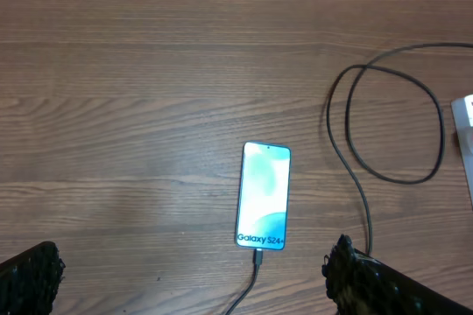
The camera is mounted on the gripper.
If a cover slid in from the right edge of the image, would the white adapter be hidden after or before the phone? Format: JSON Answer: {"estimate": "before"}
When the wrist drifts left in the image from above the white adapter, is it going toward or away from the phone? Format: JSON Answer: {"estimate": "toward"}
